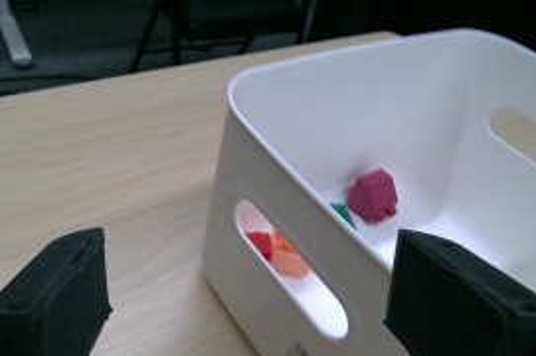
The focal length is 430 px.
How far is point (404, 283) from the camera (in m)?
0.092
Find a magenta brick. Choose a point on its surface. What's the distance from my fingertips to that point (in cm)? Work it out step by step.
Where the fingertips would meet: pixel (252, 261), depth ≈ 11.2 cm
Magenta brick: pixel (372, 196), depth ≈ 36.2 cm
Ahead = object depth - fingertip depth = 36.2 - 11.2 = 25.0 cm
Right of the fingertips ≈ 12.6 cm
Down from the fingertips ≈ -4.0 cm
Straight-line distance = √(ahead² + right² + down²) = √(25.0² + 12.6² + (-4.0)²) = 28.3 cm
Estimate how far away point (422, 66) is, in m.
0.317
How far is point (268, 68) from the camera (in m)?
0.231
